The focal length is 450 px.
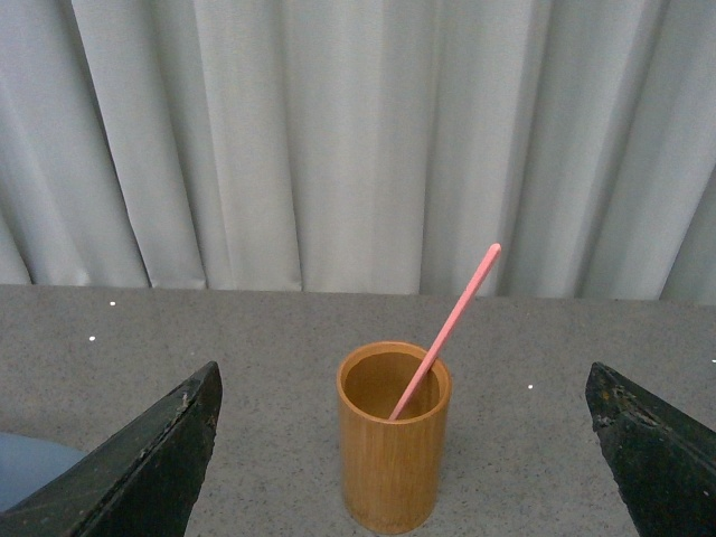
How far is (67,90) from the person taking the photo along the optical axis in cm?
51.2

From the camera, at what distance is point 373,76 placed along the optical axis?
19.52 inches

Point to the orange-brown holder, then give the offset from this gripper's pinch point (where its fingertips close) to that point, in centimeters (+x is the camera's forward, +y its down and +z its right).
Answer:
[394, 449], offset (19.4, 9.4, 1.6)

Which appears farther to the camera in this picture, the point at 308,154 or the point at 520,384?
the point at 308,154

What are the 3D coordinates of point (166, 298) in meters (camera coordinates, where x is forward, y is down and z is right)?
(0.630, 0.034, -0.273)

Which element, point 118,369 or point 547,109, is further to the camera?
point 547,109

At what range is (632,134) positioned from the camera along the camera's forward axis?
58.0 centimetres

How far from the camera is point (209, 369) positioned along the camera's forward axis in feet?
0.31

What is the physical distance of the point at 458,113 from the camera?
1.802 feet

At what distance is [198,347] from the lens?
21.22 inches

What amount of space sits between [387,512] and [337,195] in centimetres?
38.2

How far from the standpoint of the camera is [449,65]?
1.722 feet

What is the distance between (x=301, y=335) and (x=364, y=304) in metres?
0.10

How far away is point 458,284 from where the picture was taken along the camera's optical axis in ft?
2.18

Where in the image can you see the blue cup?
(28, 463)

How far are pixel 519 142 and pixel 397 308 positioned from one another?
0.26 meters

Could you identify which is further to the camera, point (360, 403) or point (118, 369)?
point (118, 369)

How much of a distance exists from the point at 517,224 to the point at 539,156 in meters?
0.10

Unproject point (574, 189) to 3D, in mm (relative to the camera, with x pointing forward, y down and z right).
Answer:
(581, -111, 283)
